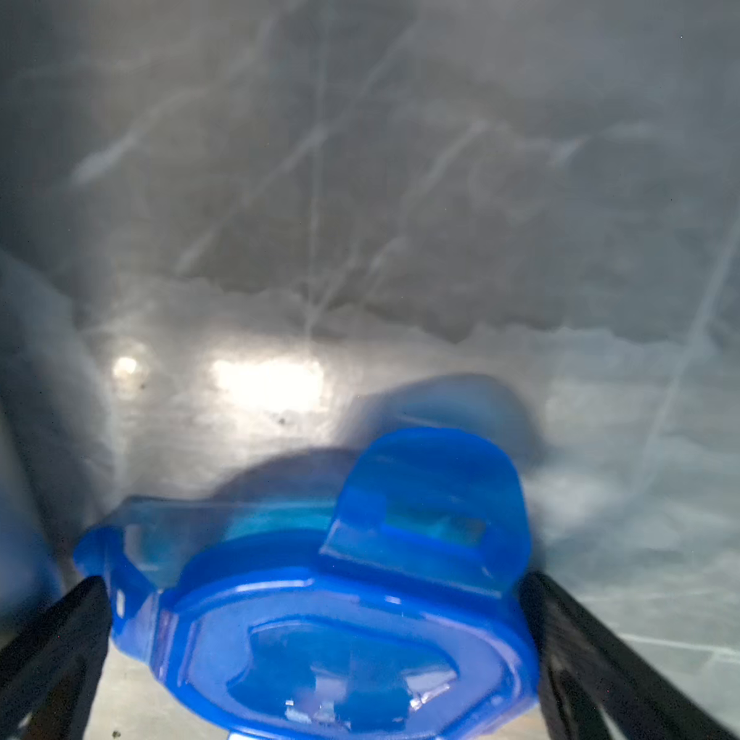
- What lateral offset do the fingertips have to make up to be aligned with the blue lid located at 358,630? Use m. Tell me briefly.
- 0.009 meters right or so.
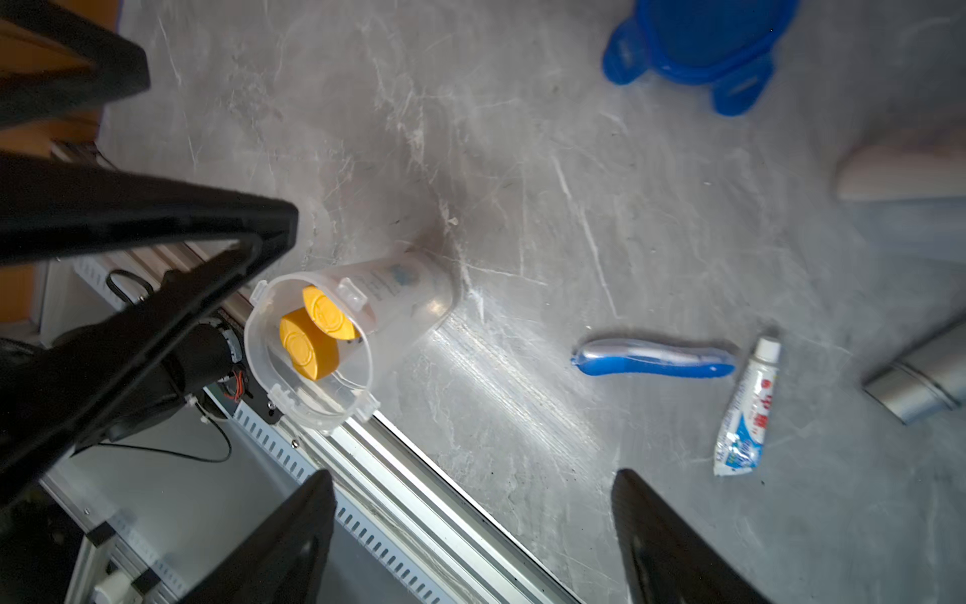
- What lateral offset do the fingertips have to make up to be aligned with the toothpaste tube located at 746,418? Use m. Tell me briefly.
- 0.192 meters right or so.
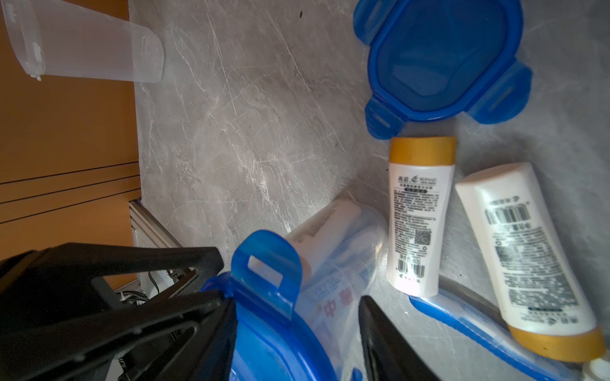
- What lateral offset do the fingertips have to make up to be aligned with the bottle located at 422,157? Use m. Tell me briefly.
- 0.086 meters right or so.
